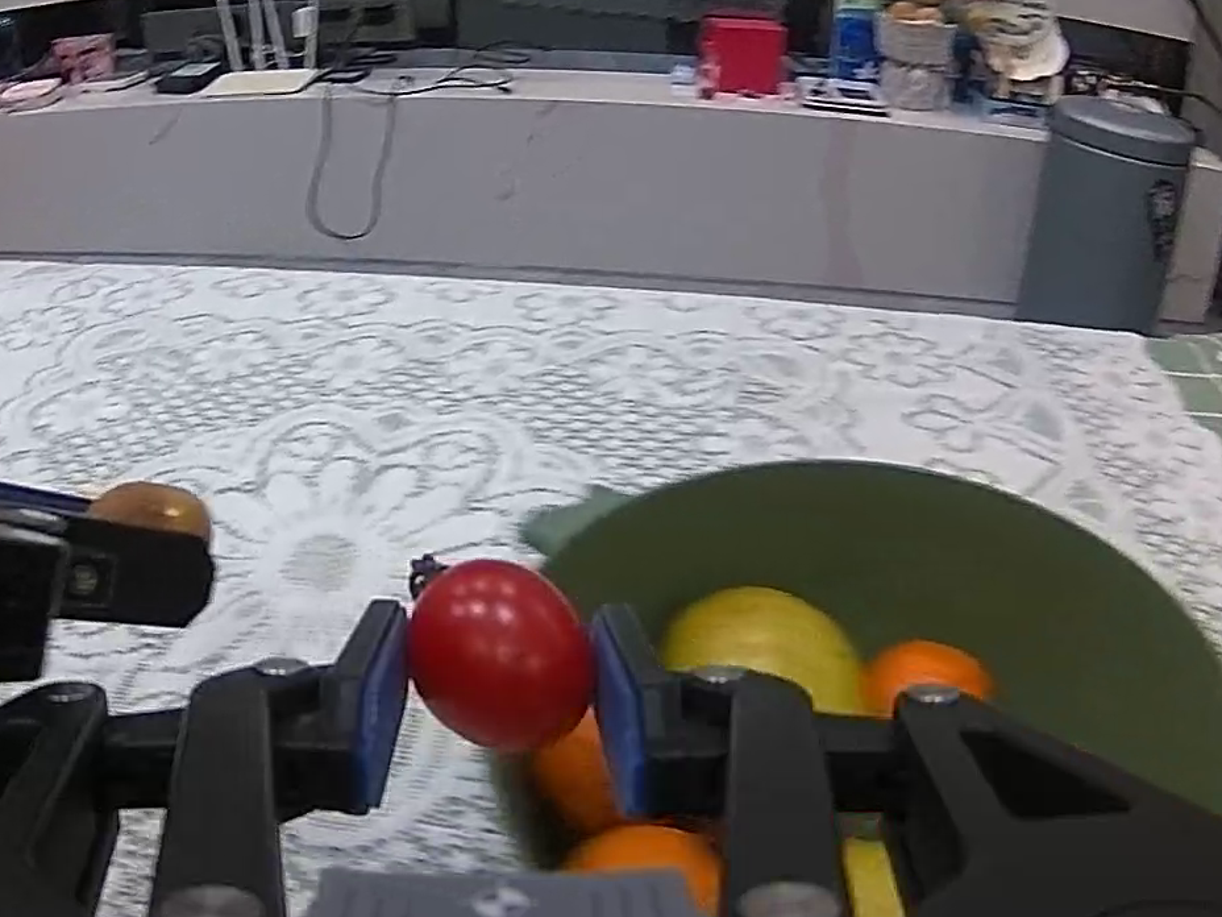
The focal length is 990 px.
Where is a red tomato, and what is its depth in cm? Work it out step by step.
Pixel: (499, 652)
Edges: (502, 560), (502, 754)
Apparent size = 754 - 560 = 194 px
True size ≈ 2.8 cm
Distance = focal length · true size / apparent size = 990 · 2.8 / 194 = 14.3 cm
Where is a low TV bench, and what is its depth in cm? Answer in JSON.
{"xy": [464, 164], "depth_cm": 165.2}
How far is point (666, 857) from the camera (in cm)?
20.5
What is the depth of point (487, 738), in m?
0.133
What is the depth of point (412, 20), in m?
1.815
